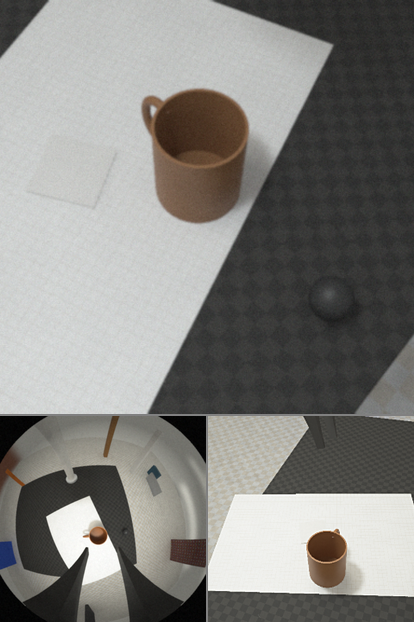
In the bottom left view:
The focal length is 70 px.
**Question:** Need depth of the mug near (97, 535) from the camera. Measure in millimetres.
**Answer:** 435 mm

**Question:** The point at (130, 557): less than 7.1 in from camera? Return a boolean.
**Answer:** false

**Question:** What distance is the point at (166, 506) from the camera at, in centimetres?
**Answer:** 179.7 cm

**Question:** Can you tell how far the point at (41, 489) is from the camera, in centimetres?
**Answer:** 42.1 cm

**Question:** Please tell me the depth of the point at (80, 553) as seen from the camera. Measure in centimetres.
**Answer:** 40.2 cm

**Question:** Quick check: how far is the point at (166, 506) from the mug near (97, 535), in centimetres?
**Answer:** 265.2 cm

